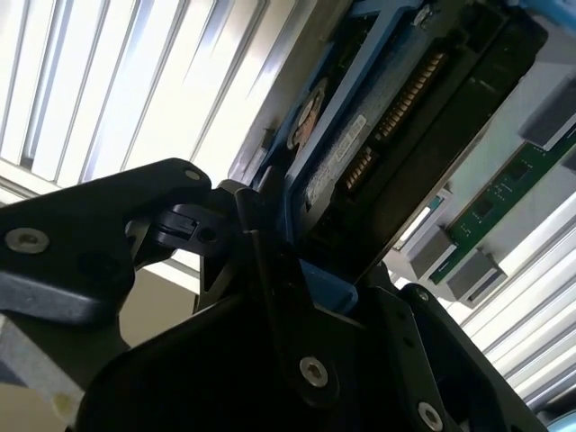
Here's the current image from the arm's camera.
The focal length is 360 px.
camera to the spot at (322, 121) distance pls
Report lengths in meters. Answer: It's roughly 0.135 meters from the lens.
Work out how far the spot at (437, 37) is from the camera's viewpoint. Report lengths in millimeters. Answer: It's roughly 88 millimeters from the lens.
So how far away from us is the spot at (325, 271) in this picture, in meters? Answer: Its depth is about 0.110 meters.
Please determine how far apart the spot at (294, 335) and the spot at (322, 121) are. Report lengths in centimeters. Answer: Just about 8.8 centimeters.
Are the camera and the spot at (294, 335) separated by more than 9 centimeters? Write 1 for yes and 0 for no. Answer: 0
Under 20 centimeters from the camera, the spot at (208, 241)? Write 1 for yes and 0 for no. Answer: 1
